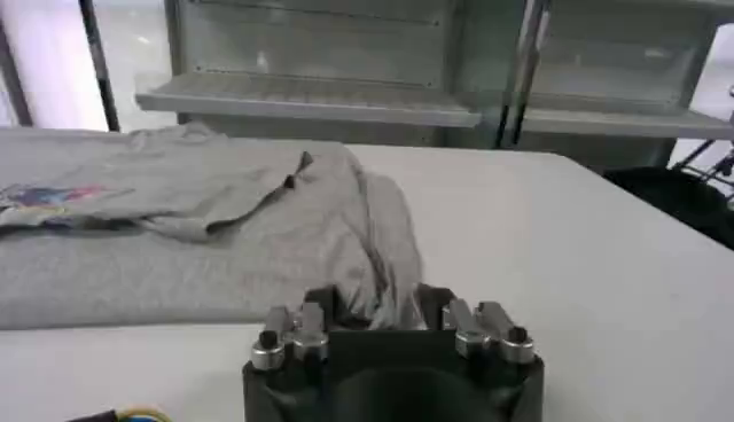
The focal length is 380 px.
Of the spot at (235,252) and the spot at (545,25), the one in front from the camera's view is the spot at (235,252).
The actual distance between the spot at (235,252) and the spot at (221,384) is close to 110 mm.
The picture puts the spot at (215,241) at a depth of 276 mm.
Measured point to point, the spot at (215,241) and the spot at (555,225) are 294 mm apart.
The additional distance from the camera to the spot at (635,201), beyond the spot at (221,384), is 243 mm.
From where the picture was taken, the spot at (398,64) is about 1323 mm away.
Measured from the camera, the spot at (555,225) is 350 mm away.
